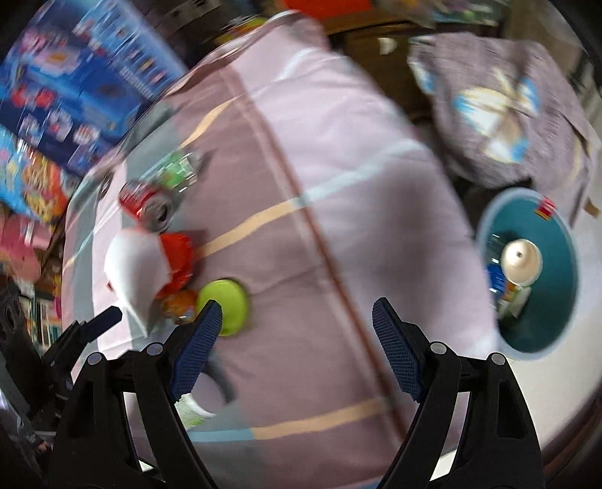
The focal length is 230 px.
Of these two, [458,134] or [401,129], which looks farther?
[458,134]

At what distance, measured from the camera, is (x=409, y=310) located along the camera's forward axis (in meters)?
0.163

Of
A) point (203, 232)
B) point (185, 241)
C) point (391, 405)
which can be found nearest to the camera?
point (391, 405)

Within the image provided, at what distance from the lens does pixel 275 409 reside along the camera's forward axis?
175mm

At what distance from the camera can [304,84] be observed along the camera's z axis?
9.01 inches

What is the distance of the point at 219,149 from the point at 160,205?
11.0cm

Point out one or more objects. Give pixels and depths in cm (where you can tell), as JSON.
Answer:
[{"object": "round lime-green lid", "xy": [231, 305], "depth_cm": 21.1}, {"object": "worktop", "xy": [339, 158], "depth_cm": 22.4}, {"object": "teal bin", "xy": [557, 286]}, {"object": "red wrapper", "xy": [179, 256], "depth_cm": 21.9}, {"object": "grey patterned cloth", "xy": [500, 94]}, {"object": "red soda can", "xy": [145, 201], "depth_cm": 23.8}]

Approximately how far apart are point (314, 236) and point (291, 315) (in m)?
0.074

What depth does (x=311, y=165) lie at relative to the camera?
0.765 ft

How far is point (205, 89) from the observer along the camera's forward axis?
0.335m

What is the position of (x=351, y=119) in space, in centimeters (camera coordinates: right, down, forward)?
(5.6, -12.7, 21.0)

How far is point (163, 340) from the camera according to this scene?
0.758 feet

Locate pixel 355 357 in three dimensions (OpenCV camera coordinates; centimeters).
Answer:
(4.8, 9.6, 17.0)

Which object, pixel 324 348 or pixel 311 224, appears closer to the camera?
pixel 324 348

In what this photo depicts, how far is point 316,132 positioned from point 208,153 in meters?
0.159

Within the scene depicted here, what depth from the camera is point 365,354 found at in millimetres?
169

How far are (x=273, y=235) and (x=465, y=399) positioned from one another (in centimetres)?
24.1

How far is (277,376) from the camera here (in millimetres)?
185
